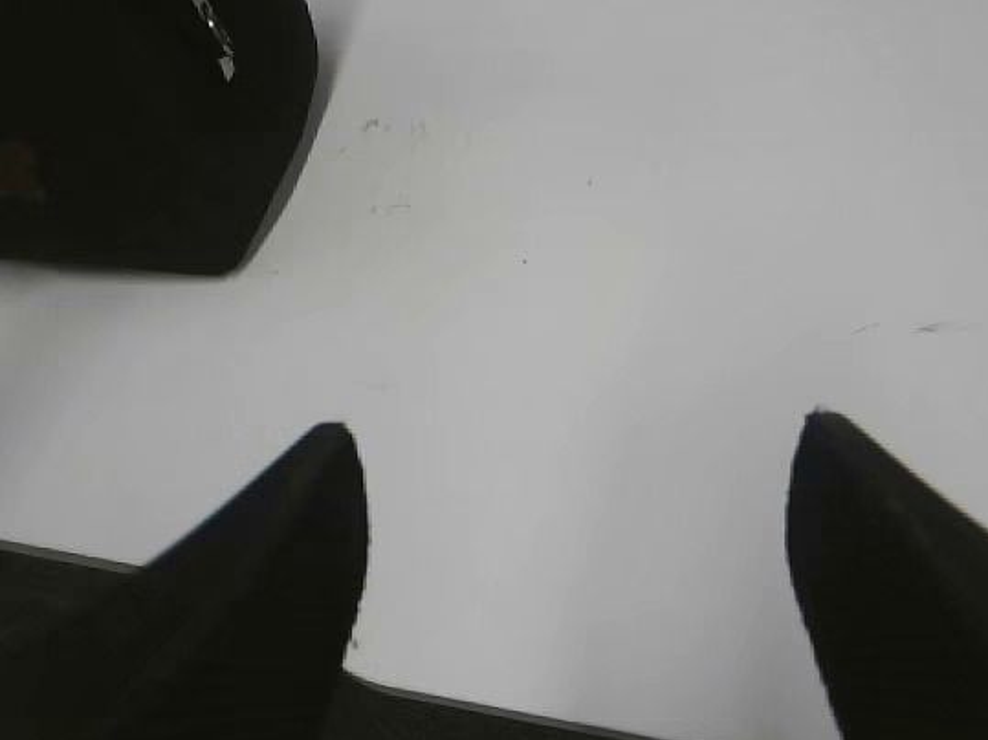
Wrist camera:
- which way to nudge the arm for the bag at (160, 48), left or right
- left
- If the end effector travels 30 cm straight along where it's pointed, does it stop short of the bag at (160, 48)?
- no
